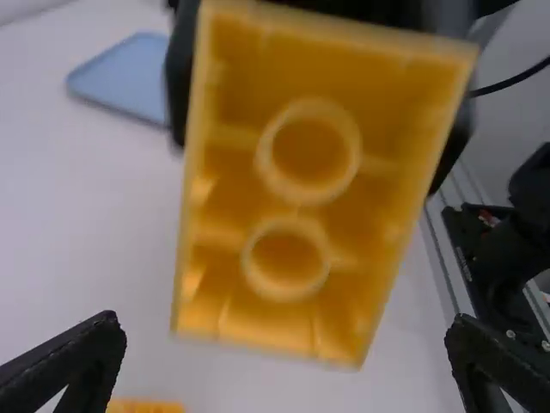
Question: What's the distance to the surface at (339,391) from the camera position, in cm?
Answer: 28.2 cm

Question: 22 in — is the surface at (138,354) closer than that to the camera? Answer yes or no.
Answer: Yes

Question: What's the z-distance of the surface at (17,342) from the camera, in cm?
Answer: 23.0 cm

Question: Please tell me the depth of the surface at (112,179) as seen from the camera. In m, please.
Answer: 0.362 m

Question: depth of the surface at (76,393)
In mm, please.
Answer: 81 mm

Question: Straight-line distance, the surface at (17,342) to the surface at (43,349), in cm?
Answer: 21.8 cm

